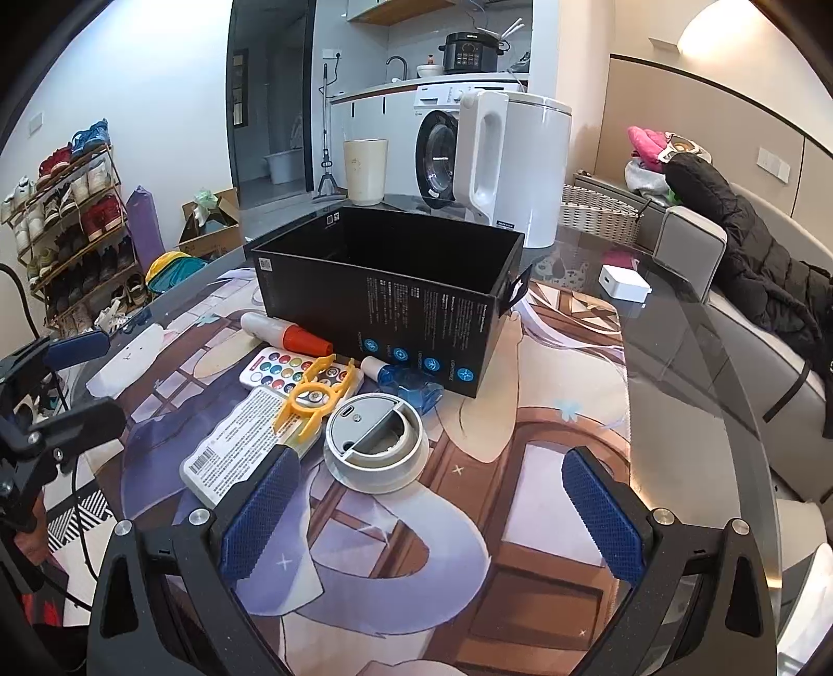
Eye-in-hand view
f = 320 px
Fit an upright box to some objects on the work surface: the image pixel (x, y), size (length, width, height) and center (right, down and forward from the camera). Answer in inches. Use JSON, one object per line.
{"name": "white round plastic device", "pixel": [376, 443], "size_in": [2.0, 1.9, 0.7], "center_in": [-0.8, 2.1, 6.3]}

